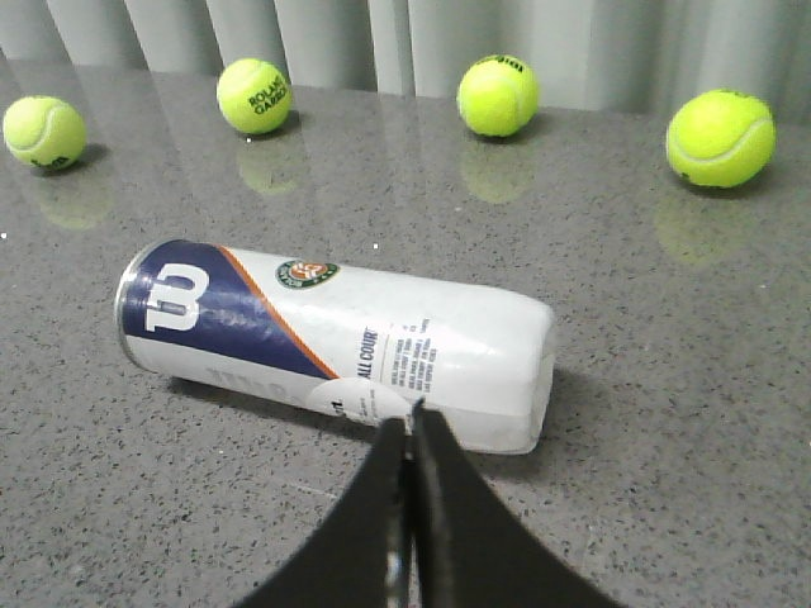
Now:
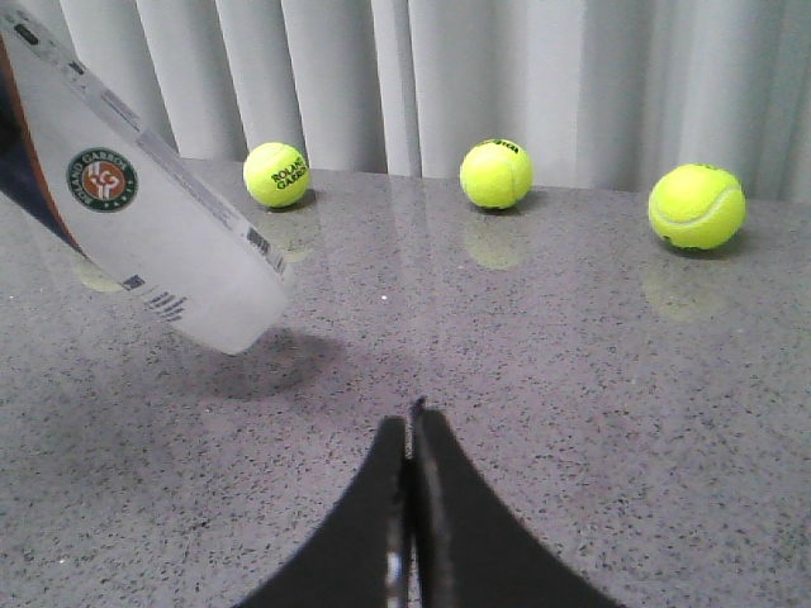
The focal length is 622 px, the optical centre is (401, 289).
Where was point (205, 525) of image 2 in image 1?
[187, 518]
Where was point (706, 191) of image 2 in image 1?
[733, 124]
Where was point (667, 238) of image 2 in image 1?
[685, 176]
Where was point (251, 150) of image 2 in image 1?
[226, 66]
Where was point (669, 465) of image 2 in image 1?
[685, 448]
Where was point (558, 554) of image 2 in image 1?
[565, 552]
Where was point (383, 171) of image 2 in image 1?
[372, 89]
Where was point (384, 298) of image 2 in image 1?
[375, 247]
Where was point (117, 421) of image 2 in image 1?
[89, 394]
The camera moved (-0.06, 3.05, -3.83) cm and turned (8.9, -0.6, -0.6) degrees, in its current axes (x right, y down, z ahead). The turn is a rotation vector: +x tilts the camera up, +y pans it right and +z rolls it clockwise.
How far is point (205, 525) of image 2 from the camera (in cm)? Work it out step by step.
Match in image 1: (187, 518)
Lens distortion: small
With the camera's turn undone = (187, 518) rotated by (-8.9, 0.6, 0.6) degrees = (176, 632)
Parallax in y = 632 - 525 = 107 px
Pixels from centre = 632 - 289 = 343 px
Depth = (focal length × move down - pixels from centre × move ahead) / parallax = (622 × 3.05 - 343 × (-3.83)) / 107 = (1897.1 - (-1313.69)) / 107 = 3210.79 / 107 = 30.0 cm
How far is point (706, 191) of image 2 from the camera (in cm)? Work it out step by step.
Match in image 1: (733, 124)
Lens distortion: small
With the camera's turn undone = (733, 124) rotated by (-8.9, 0.6, 0.6) degrees = (733, 227)
Parallax in y = 227 - 191 = 36 px
Pixels from centre = 227 - 289 = -62 px
Depth = (focal length × move down - pixels from centre × move ahead) / parallax = (622 × 3.05 - (-62) × (-3.83)) / 36 = (1897.1 - 237.46) / 36 = 1659.64 / 36 = 46.1 cm
